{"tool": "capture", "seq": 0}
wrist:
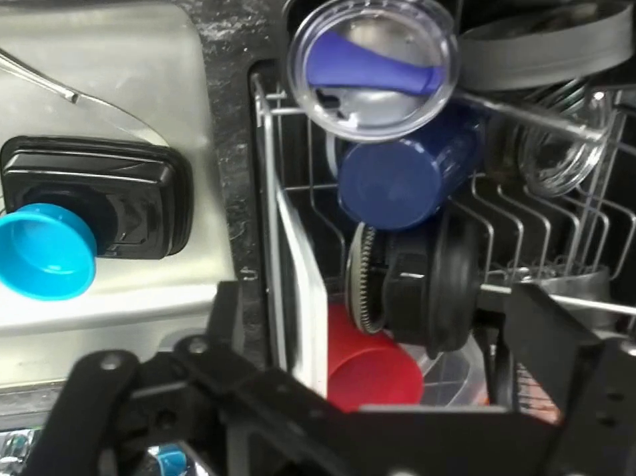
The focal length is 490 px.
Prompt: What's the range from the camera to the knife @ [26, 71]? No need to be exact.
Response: About 0.50 m.

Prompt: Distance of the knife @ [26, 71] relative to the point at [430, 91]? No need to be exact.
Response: The distance is about 0.45 m.

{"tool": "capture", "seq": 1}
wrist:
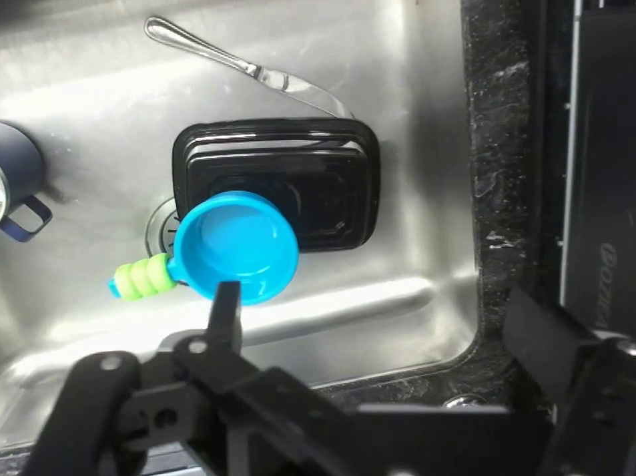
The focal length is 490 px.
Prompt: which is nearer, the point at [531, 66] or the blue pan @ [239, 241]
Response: the point at [531, 66]

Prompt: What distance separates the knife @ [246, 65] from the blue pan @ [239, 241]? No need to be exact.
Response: I'd say 0.18 m.

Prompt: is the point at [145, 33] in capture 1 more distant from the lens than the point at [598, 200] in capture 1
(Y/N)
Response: Y

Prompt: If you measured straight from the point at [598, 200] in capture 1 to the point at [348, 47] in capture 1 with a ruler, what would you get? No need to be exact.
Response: Best guess: 0.28 m.

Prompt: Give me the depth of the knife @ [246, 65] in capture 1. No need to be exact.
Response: I'd say 0.48 m.

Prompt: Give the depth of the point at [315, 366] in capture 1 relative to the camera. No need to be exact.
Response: I'd say 0.54 m.

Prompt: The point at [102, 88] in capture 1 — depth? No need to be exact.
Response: 0.48 m, roughly.

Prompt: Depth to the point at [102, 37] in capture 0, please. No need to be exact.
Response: Roughly 0.50 m.

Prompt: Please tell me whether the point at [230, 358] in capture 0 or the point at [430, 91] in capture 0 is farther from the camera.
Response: The point at [430, 91] in capture 0 is further away.

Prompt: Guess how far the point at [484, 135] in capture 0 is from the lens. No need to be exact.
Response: Approximately 0.39 m.

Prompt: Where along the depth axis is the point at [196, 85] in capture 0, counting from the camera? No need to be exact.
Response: It's roughly 0.54 m from the lens.

